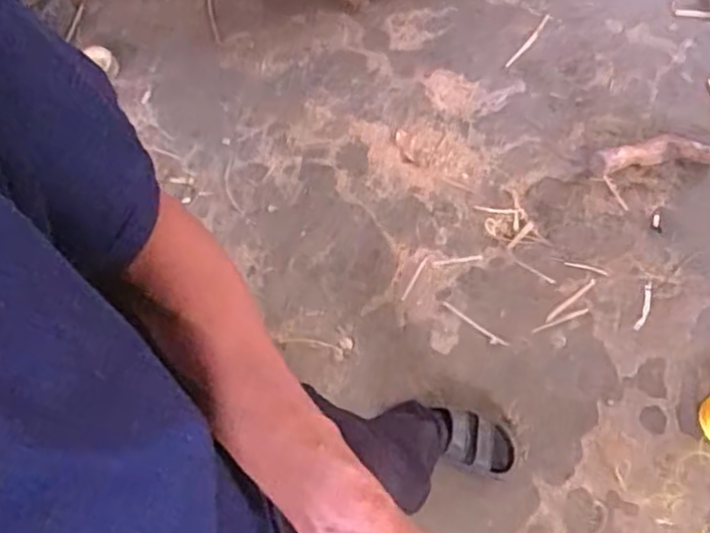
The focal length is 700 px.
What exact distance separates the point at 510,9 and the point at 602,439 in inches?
40.19

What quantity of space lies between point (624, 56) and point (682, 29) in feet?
0.55

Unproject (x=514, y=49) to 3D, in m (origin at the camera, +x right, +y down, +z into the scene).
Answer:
(0.369, -0.500, 1.578)

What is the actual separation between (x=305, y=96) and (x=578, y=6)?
2.251 ft

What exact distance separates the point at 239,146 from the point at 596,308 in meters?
0.85

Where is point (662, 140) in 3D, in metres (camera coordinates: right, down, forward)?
(0.649, -0.267, 1.416)

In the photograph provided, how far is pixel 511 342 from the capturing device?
1345mm

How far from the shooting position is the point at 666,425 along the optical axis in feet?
4.14

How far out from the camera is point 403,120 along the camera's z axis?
1551 mm

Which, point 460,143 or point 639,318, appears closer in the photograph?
point 639,318

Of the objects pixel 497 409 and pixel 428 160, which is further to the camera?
pixel 428 160

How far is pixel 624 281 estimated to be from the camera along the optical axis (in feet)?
4.49

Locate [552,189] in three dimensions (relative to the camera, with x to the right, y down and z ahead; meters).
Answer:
(0.421, -0.165, 1.460)

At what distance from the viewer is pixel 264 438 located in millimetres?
400

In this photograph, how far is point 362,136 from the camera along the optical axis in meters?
1.56

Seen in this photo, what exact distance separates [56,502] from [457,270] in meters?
1.17

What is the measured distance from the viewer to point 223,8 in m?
1.77

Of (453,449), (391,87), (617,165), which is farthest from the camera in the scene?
(391,87)

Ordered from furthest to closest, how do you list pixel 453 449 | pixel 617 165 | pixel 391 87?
pixel 391 87
pixel 617 165
pixel 453 449

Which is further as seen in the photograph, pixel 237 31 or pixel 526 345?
pixel 237 31

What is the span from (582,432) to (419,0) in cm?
104.6

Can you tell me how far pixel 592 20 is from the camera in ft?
5.28

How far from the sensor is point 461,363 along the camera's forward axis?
134.1 centimetres
